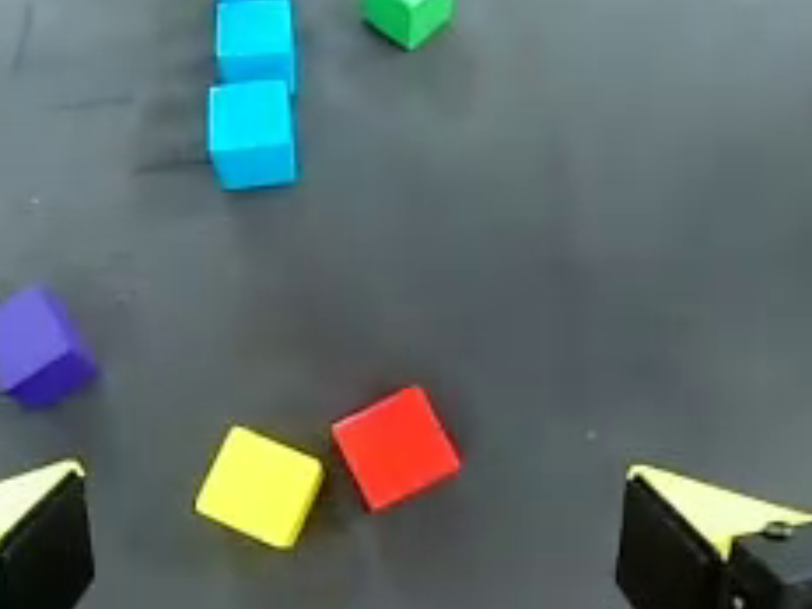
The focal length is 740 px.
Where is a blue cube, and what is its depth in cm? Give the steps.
Location: (253, 120)
Edge pixels: (245, 81), (257, 186)
Span in pixels = √((257 - 245)² + (186 - 81)²) = 106 px
Real span ≈ 4.0 cm
Distance = focal length · real span / span in pixels = 740 · 4.0 / 106 = 27.9 cm
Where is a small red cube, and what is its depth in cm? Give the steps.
Location: (400, 453)
Edge pixels: (374, 404), (418, 492)
Span in pixels = √((418 - 374)² + (492 - 404)²) = 98 px
Real span ≈ 3.1 cm
Distance = focal length · real span / span in pixels = 740 · 3.1 / 98 = 23.4 cm
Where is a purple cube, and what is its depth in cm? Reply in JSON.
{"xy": [26, 334], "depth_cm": 23.6}
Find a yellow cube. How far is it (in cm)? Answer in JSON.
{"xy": [260, 488], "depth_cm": 21.2}
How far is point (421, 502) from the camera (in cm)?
23.6
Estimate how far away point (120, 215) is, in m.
0.289
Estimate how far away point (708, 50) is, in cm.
32.2
